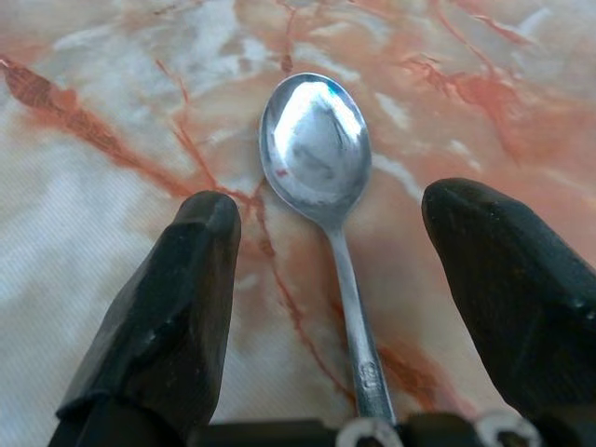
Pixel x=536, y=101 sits 0.165 m from the camera.
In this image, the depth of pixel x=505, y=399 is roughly 0.072 m.
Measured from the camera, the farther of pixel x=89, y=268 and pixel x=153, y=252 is pixel x=89, y=268.
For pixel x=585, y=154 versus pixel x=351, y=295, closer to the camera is pixel x=351, y=295.
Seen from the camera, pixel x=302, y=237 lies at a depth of 0.130 m.
